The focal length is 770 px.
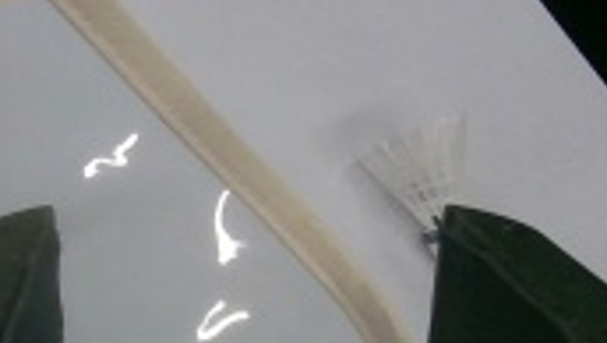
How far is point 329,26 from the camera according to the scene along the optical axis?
1.680 feet

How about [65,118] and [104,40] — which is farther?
[65,118]

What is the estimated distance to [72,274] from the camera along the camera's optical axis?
337 mm

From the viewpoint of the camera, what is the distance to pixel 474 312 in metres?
0.095

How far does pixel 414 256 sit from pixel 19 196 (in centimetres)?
22.2

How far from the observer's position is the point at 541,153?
21.60 inches

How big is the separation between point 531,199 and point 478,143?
0.049m

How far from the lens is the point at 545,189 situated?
53.2cm

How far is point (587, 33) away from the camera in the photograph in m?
0.962

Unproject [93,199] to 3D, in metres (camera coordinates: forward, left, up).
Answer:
(0.362, 0.102, -0.014)

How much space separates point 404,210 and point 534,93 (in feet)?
0.575

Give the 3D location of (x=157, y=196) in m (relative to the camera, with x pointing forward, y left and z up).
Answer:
(0.381, 0.075, -0.012)

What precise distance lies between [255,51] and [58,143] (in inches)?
5.80

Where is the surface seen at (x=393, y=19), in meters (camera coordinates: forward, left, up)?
(0.547, -0.058, 0.103)

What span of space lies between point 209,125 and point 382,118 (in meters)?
0.319

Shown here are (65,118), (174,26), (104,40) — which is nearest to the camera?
(104,40)

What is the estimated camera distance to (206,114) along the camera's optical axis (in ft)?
0.591

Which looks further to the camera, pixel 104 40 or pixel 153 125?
pixel 153 125

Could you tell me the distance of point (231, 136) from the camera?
0.185 metres

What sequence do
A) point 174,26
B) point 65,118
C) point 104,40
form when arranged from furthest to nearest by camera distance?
point 174,26 > point 65,118 > point 104,40

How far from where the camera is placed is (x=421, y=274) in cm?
44.2

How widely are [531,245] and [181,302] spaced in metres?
0.279
